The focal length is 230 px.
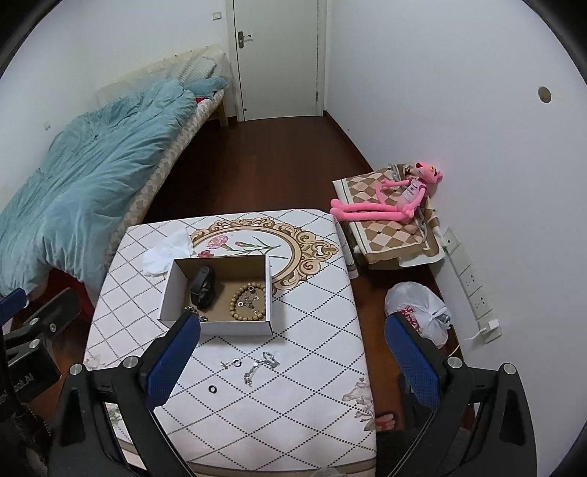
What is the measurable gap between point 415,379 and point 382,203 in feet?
2.983

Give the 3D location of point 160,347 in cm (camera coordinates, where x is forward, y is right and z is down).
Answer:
(7.4, -5.3, 3.9)

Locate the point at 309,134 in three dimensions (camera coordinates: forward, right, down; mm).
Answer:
(1835, 159, -1025)

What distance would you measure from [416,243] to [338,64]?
5.514 feet

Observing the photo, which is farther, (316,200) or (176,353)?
(316,200)

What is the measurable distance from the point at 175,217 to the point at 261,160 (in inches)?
28.98

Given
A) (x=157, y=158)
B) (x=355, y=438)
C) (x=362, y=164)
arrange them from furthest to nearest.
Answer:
(x=362, y=164) > (x=157, y=158) > (x=355, y=438)

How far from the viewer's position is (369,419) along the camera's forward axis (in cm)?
25.8

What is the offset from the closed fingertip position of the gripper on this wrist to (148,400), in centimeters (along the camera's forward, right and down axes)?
(-7.6, -5.0, 1.5)

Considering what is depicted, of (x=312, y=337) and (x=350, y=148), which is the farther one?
(x=350, y=148)

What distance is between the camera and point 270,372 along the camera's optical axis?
1.036ft

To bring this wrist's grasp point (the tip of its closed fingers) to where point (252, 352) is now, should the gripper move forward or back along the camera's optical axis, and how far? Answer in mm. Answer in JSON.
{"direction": "forward", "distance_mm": 207}

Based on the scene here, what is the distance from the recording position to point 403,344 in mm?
86

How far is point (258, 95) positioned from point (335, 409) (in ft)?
8.060

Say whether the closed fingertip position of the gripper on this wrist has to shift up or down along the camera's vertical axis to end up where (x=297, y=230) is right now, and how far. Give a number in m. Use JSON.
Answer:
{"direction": "up", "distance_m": 0.080}

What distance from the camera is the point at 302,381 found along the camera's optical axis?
0.306 meters

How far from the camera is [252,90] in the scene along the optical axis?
1.837 meters

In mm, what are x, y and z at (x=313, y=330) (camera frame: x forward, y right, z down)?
(359, 36, 134)

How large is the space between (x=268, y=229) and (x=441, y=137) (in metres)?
0.724

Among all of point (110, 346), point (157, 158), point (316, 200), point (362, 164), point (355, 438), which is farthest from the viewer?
point (362, 164)

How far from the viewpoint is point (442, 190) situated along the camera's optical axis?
695mm

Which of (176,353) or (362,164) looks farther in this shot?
(362,164)

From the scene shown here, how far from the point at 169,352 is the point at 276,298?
0.327m

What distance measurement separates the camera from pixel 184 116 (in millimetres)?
957

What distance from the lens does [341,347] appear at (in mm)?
339

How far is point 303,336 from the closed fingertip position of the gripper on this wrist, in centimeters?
24.8

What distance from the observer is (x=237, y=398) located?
0.287m
